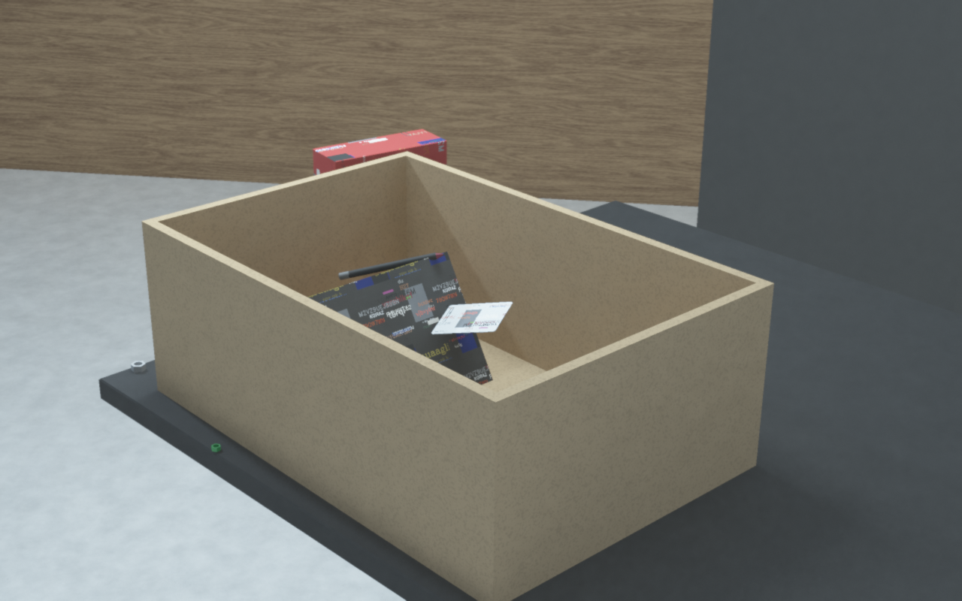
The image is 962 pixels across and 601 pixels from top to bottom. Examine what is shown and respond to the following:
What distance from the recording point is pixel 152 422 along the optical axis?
5.518 ft

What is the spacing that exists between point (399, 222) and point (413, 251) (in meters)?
0.045

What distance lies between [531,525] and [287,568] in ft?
5.061

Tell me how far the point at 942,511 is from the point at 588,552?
39.0cm

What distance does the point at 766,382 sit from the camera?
5.782 ft

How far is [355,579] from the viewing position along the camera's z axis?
2.744m

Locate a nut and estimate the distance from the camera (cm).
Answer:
[138, 366], 177.0 cm

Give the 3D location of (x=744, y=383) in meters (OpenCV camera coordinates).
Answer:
(0.280, 0.088, 1.507)

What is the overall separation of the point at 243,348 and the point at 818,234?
6.966 feet

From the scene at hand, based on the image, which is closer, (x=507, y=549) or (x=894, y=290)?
(x=507, y=549)

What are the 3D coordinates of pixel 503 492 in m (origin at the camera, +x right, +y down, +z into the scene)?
(0.020, 0.174, 1.284)

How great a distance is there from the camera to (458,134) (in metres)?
4.711

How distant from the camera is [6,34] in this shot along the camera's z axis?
479.8cm

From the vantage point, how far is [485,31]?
179.48 inches

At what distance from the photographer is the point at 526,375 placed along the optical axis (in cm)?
176.8

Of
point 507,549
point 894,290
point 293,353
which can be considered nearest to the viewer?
point 507,549

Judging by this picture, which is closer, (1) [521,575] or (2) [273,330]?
(1) [521,575]

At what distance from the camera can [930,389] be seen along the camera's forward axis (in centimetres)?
174.7
